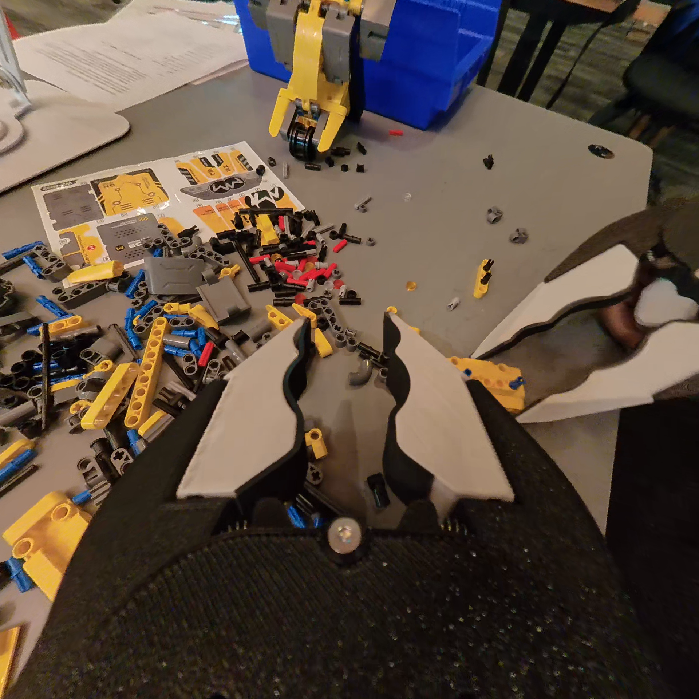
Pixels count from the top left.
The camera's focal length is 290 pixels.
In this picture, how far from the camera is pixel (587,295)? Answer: 168 millimetres
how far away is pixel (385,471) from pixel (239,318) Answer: 159 millimetres
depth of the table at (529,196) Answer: 319 millimetres
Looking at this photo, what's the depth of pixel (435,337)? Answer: 214 millimetres
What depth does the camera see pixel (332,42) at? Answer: 241 millimetres
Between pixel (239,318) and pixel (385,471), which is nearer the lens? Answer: Pixel (385,471)
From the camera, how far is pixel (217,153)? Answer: 301 millimetres
